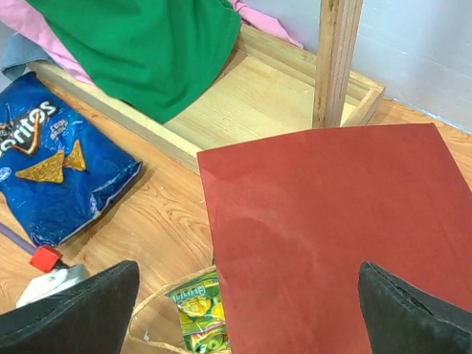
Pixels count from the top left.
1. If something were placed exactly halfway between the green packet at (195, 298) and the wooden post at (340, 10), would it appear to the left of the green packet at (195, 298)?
no
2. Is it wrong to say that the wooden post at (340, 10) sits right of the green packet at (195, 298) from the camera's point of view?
no
